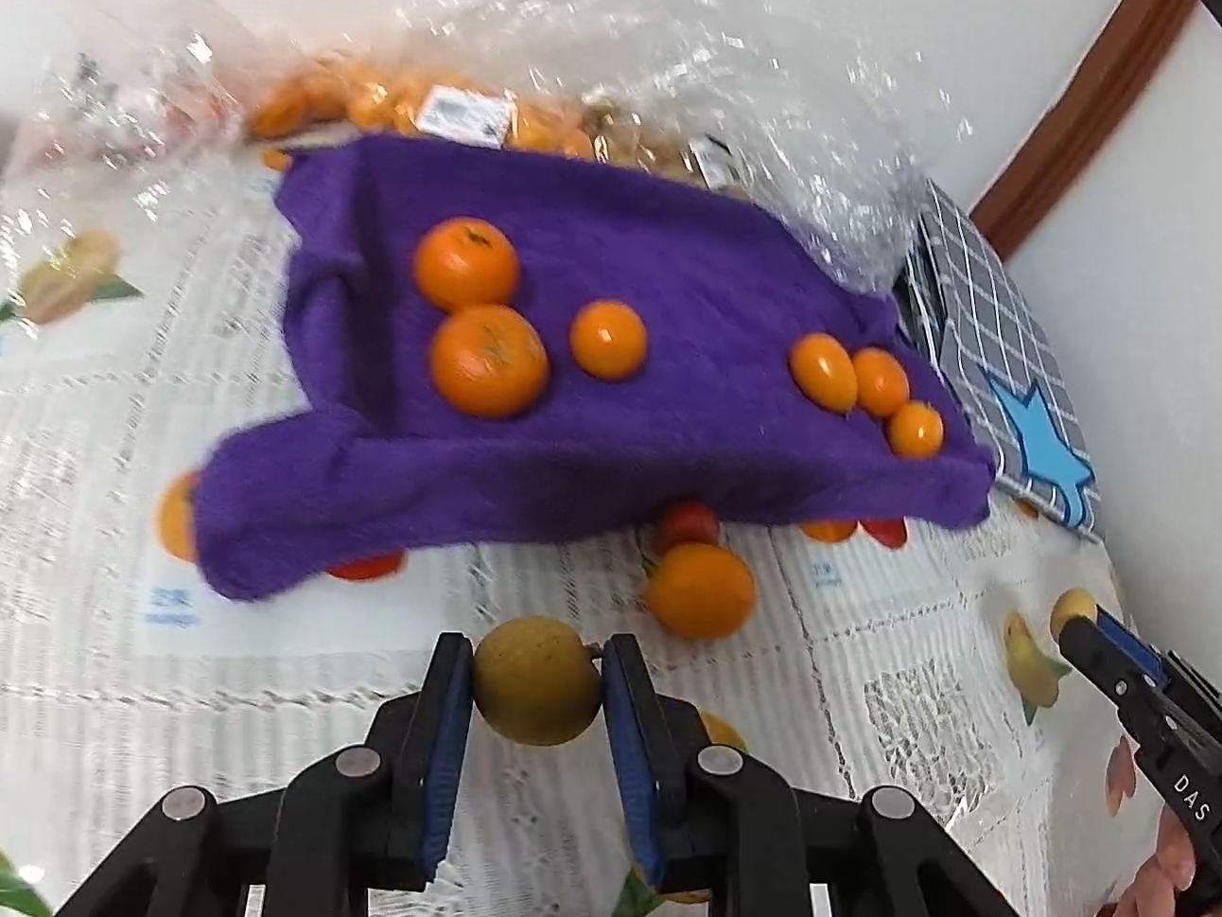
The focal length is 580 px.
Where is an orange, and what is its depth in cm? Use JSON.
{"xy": [489, 365], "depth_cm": 18.9}
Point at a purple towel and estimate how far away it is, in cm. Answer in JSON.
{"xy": [379, 467], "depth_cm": 15.1}
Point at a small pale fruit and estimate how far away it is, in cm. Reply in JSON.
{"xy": [536, 685], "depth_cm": 10.9}
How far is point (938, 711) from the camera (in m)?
0.20
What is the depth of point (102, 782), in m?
0.12
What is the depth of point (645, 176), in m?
0.30
